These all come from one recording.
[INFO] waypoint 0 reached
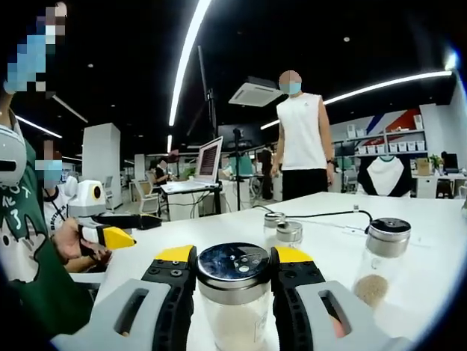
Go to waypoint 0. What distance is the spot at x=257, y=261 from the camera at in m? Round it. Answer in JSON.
{"estimate_m": 0.1}

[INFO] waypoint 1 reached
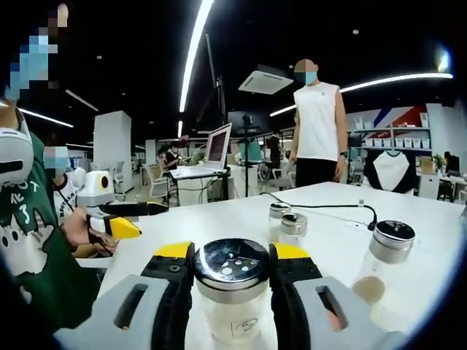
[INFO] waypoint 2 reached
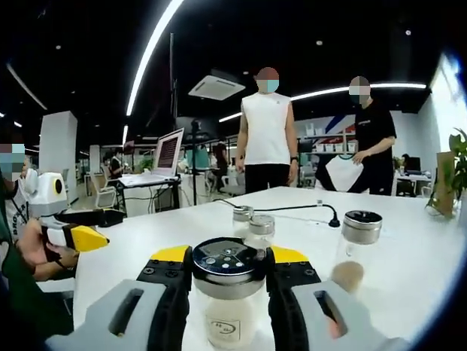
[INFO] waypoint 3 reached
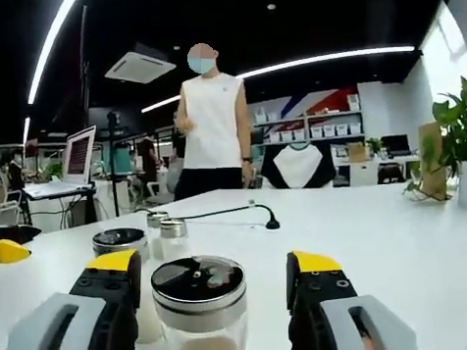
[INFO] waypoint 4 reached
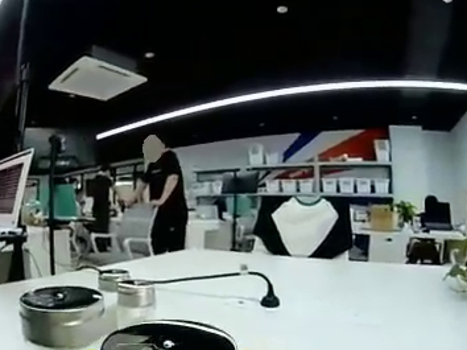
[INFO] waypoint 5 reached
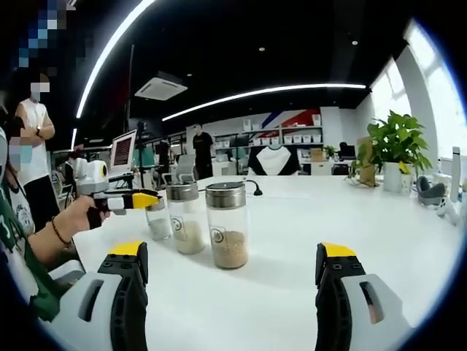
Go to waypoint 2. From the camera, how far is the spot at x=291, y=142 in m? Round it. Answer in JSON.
{"estimate_m": 1.2}

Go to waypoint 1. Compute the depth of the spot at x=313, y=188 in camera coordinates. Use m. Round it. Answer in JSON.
{"estimate_m": 0.8}

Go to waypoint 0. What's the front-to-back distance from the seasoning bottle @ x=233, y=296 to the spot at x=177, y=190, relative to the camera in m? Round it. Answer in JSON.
{"estimate_m": 0.6}

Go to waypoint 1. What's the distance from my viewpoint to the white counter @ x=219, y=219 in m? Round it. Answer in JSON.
{"estimate_m": 0.5}

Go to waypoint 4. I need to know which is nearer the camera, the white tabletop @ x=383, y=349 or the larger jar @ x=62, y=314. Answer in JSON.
{"estimate": "larger jar"}

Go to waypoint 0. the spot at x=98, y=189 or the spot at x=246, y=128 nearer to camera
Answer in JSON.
{"estimate": "spot at x=98, y=189"}

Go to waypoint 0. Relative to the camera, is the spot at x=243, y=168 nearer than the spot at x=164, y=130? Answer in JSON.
{"estimate": true}

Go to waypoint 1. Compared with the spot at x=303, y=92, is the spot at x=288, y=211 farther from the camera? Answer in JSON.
{"estimate": false}

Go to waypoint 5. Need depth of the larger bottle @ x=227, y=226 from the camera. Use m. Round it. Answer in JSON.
{"estimate_m": 0.2}

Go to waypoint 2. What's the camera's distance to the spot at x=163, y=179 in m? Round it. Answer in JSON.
{"estimate_m": 0.7}

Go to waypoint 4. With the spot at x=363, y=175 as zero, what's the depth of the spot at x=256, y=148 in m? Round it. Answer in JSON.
{"estimate_m": 0.8}

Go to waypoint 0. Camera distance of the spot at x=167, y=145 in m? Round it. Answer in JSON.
{"estimate_m": 5.2}

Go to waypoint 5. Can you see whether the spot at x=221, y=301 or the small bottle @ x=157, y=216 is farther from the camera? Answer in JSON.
{"estimate": "small bottle @ x=157, y=216"}

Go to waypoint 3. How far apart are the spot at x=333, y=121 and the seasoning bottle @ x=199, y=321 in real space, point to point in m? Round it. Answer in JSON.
{"estimate_m": 5.1}

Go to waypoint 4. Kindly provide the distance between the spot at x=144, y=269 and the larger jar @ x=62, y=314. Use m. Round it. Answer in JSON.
{"estimate_m": 0.7}

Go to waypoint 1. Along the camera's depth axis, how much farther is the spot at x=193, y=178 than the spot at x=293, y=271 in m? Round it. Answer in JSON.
{"estimate_m": 0.7}

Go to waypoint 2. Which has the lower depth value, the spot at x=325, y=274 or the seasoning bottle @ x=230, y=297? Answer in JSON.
{"estimate": "seasoning bottle @ x=230, y=297"}

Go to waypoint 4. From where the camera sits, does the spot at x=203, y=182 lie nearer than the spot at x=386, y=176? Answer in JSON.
{"estimate": false}

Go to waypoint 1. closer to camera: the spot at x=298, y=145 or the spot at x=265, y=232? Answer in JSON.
{"estimate": "spot at x=265, y=232"}

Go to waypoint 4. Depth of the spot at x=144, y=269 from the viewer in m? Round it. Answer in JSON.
{"estimate_m": 0.7}

